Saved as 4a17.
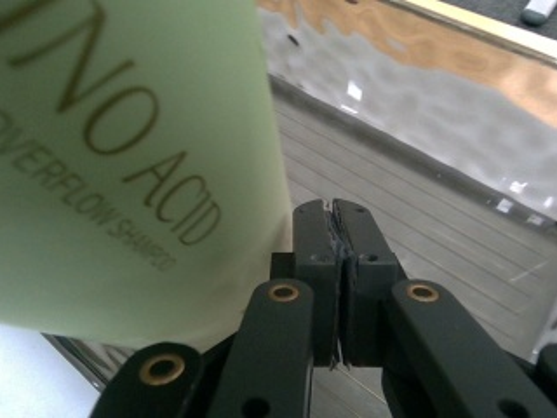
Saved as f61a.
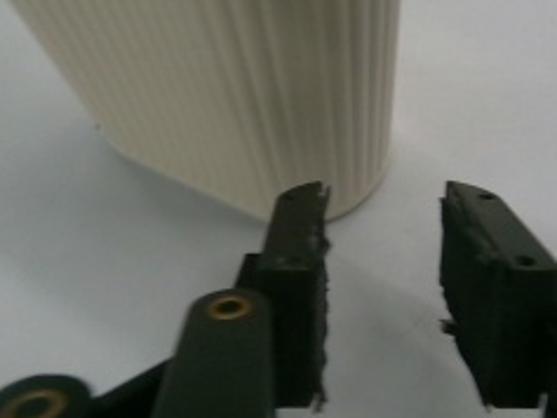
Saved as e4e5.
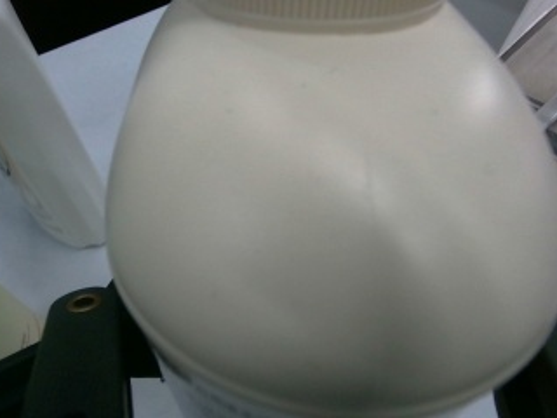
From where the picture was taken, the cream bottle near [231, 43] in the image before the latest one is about 7.8 centimetres away.
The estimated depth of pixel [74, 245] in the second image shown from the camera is 15.7 centimetres.
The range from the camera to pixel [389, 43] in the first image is 15.0 centimetres.
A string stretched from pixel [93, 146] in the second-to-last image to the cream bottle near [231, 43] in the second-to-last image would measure 11.0 centimetres.
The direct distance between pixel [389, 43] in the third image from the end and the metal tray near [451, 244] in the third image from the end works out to 9.2 centimetres.
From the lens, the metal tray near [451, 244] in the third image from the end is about 16.9 centimetres away.
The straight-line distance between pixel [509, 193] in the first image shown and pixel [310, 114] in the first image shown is 10.8 centimetres.
